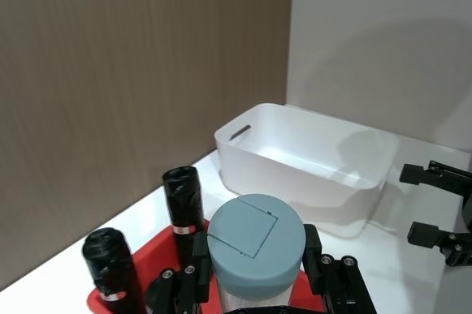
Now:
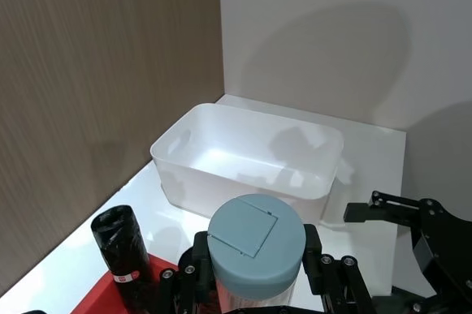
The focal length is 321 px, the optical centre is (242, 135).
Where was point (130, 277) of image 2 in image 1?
[187, 230]
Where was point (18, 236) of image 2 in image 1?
[99, 190]
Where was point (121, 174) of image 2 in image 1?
[185, 157]
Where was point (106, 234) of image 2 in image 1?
[174, 184]
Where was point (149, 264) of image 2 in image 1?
[204, 225]
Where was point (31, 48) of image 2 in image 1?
[133, 33]
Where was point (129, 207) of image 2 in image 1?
[194, 169]
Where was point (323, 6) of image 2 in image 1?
[391, 21]
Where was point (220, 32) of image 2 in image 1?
[288, 44]
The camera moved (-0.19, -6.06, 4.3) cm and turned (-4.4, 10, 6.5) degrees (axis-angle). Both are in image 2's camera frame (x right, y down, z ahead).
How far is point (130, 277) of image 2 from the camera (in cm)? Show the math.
Same point in image 1: (187, 230)
Lens distortion: small
With the camera's turn undone = (187, 230) rotated by (4.4, -10, -6.5) degrees = (139, 216)
Disparity in y = 216 - 277 = -61 px
Pixels from centre = 216 - 135 = 81 px
Depth = (focal length * move down - pixels from centre * move ahead) / disparity = (321 * (-6.06) - 81 * 4.3) / (-61) = (-1945.26 - 348.3) / (-61) = -2293.56 / (-61) = 37.6 cm
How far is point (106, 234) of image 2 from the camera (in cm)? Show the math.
Same point in image 1: (174, 184)
Lens distortion: small
With the camera's turn undone = (174, 184) rotated by (4.4, -10, -6.5) degrees = (119, 172)
Disparity in y = 172 - 234 = -62 px
Pixels from centre = 172 - 135 = 37 px
Depth = (focal length * move down - pixels from centre * move ahead) / disparity = (321 * (-6.06) - 37 * 4.3) / (-62) = (-1945.26 - 159.1) / (-62) = -2104.36 / (-62) = 33.9 cm
